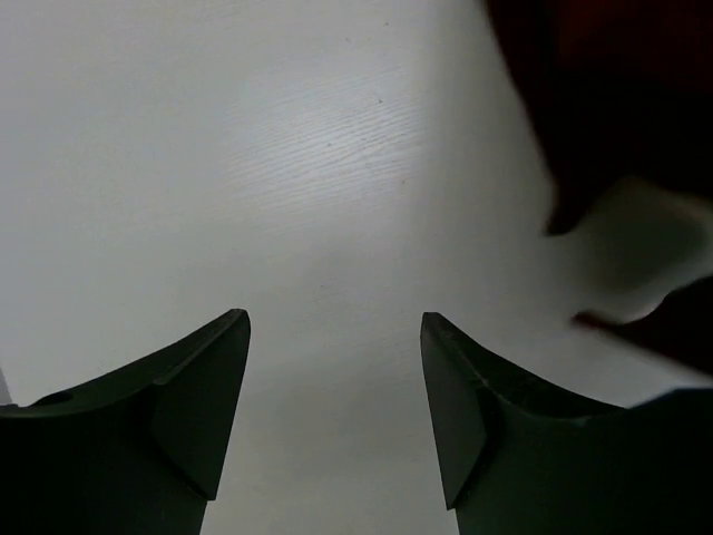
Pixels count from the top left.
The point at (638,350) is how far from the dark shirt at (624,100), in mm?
225
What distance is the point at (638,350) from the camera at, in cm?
40.0
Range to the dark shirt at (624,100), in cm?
38.0
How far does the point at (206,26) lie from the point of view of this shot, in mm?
373
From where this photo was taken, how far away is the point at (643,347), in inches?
15.7
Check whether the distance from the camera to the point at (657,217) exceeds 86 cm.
No
